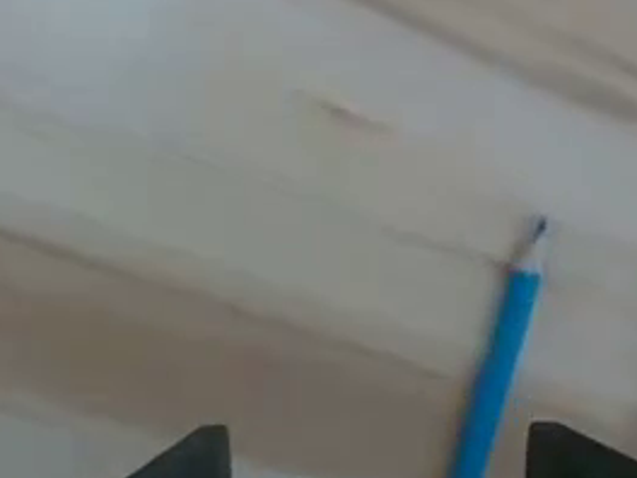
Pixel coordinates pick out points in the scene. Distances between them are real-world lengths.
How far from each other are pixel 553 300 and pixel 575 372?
0.069 feet

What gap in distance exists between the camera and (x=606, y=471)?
0.283ft

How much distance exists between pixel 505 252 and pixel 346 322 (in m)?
0.044

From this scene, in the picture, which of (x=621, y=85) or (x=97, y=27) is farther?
(x=621, y=85)

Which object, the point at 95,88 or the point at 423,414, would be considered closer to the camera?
the point at 95,88

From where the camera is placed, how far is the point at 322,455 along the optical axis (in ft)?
0.633

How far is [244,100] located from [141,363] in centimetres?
6.6

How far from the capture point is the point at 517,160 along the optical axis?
0.198 m

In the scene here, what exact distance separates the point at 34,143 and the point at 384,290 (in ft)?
0.288

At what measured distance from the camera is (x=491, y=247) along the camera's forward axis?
0.649 ft

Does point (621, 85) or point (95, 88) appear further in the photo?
point (621, 85)

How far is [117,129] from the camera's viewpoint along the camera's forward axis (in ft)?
0.580

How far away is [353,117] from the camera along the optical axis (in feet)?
0.617

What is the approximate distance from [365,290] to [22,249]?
3.16 inches

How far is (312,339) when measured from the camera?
19.0 cm

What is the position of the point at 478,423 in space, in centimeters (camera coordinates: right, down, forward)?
(4.1, 4.8, 20.0)

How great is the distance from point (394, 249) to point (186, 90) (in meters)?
0.062

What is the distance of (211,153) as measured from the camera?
18.2cm

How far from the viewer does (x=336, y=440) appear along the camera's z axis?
7.61 inches

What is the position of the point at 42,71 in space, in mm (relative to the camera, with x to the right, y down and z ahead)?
(-60, -36, 173)

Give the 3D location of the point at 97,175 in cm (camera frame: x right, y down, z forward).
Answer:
(-5.0, -1.4, 17.7)
